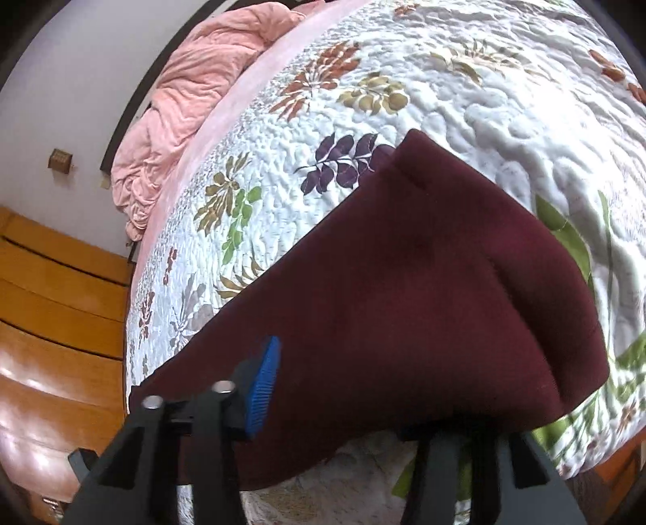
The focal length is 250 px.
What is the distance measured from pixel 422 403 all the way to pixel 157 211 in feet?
3.804

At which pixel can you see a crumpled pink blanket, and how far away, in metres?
(189, 97), 0.844 metres

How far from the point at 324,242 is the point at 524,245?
0.340ft

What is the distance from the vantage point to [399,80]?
0.497 ft

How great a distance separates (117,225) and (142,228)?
1.064 meters

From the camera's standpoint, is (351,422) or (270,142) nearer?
(351,422)

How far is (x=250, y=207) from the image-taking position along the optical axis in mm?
244

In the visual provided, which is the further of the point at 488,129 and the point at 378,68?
the point at 378,68

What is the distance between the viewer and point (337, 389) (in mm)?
98

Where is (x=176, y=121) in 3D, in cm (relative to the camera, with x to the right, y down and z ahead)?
(-70.1, -73.5, 86.5)

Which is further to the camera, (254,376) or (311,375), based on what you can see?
(311,375)

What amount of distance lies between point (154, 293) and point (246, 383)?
0.518 m

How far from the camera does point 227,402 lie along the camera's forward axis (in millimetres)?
65

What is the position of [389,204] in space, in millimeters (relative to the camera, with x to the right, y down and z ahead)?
(33, -36, 119)

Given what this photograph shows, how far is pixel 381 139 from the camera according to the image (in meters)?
0.148

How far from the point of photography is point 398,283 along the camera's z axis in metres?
0.102

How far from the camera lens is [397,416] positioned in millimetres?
74

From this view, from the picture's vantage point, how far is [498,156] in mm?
91
